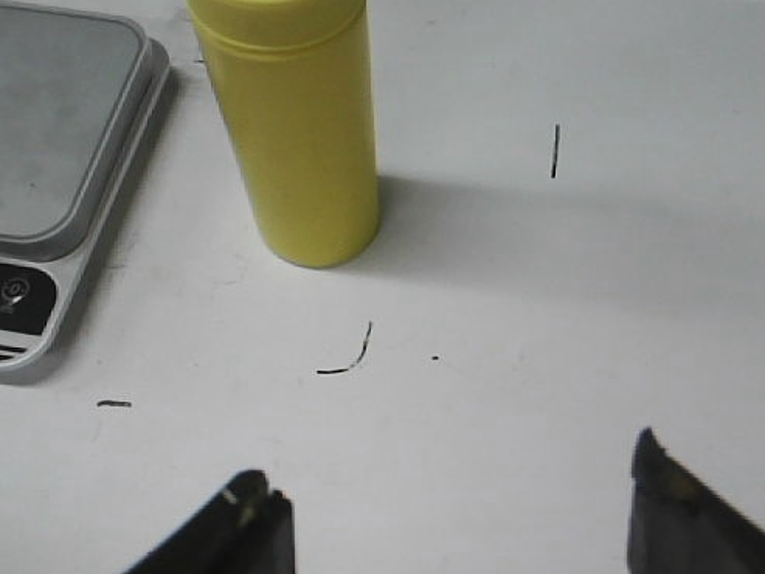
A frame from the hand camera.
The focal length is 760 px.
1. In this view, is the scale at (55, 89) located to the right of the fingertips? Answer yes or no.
no
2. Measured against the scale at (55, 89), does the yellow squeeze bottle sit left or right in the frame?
right
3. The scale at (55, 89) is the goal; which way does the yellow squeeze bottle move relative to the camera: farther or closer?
farther
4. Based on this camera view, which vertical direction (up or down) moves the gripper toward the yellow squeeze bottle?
up
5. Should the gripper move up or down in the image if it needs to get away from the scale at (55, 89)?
down
